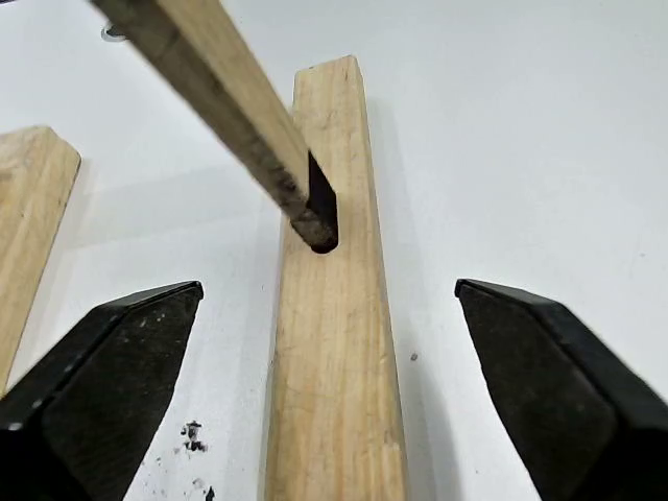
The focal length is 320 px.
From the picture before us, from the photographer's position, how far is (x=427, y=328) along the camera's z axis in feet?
0.394

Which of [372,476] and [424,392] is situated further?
[424,392]

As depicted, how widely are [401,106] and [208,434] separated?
18.8 centimetres

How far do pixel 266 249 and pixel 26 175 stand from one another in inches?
5.22

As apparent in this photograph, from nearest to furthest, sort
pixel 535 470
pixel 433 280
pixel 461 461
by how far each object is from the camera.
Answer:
pixel 535 470 < pixel 461 461 < pixel 433 280

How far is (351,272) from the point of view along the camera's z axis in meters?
0.107

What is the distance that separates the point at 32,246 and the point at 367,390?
0.180 meters

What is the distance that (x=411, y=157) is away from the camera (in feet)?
0.537

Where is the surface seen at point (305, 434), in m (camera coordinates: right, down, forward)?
(-0.007, 0.045, 0.087)

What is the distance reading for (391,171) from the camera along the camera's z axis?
16.0cm

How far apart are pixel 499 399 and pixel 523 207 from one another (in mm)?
100

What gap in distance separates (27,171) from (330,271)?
0.174 meters

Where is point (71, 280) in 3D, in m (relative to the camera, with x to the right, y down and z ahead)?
(-0.128, 0.005, 0.156)

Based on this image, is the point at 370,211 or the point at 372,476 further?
the point at 370,211

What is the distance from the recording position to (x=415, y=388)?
11.3 cm

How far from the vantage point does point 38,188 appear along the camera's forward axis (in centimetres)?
16.6

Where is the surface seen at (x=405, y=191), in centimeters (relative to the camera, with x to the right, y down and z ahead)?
(3.6, -3.8, 15.3)

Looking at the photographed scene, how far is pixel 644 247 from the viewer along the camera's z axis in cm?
12.8

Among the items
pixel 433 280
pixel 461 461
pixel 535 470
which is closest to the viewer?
pixel 535 470

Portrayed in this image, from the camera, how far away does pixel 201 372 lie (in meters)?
0.128

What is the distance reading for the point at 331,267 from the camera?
10.9cm

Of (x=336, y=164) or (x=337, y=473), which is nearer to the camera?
(x=337, y=473)

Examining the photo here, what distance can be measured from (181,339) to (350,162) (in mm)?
92
